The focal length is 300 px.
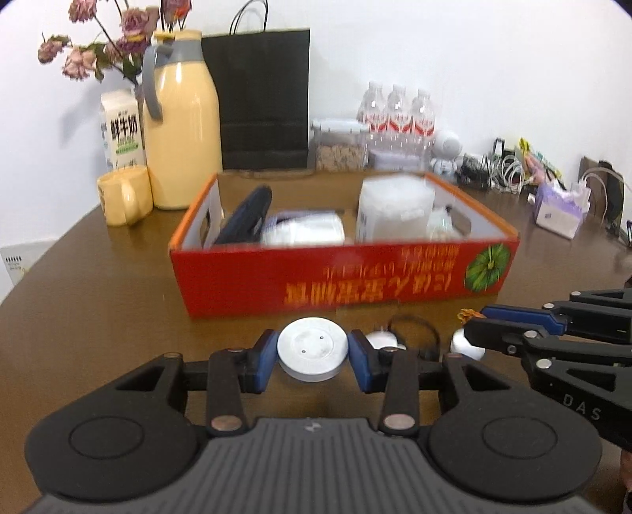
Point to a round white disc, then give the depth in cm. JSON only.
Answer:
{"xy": [312, 348], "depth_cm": 13.8}

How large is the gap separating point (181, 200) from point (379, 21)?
1.999ft

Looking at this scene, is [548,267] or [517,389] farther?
[548,267]

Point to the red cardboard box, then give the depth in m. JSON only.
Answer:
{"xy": [344, 277], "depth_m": 0.234}

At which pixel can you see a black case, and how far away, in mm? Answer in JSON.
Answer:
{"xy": [247, 218], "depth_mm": 266}

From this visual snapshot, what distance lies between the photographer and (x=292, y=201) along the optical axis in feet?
1.405

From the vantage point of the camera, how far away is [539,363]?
9.7 cm

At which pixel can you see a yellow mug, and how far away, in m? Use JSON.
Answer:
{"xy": [125, 196], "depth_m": 0.361}

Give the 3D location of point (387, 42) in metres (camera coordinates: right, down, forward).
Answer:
(0.177, -0.533, 0.547)

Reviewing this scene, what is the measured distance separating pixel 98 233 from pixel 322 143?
0.451 metres

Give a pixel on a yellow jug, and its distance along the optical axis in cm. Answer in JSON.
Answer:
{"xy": [182, 123], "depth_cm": 39.3}

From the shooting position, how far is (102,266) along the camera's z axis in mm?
307

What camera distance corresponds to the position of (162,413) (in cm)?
5.8

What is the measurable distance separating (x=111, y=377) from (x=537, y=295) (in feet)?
1.448

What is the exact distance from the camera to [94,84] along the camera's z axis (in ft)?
1.624

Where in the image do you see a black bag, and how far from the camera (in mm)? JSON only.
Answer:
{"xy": [265, 99], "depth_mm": 512}

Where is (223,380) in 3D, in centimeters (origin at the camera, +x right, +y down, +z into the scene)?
(-2.7, 3.4, 8.0)

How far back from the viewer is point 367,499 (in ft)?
0.124

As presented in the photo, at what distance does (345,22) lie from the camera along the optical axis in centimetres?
51.4

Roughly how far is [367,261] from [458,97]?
2.259ft

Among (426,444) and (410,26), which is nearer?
(426,444)

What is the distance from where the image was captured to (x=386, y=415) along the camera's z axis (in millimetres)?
64

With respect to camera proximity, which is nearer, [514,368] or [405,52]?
[514,368]
